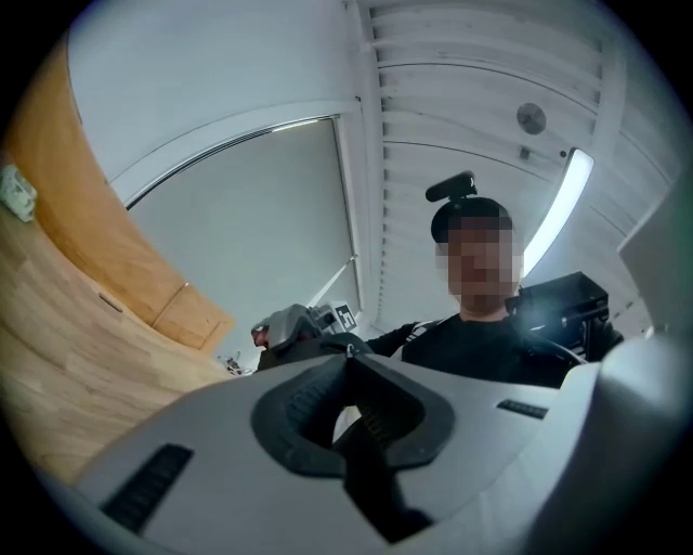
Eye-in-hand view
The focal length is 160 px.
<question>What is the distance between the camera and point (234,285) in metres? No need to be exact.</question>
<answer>1.0 m</answer>
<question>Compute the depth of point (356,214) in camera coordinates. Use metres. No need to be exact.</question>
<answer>1.9 m</answer>
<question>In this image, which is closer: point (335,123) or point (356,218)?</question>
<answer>point (335,123)</answer>
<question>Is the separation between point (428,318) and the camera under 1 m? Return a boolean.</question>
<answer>false</answer>
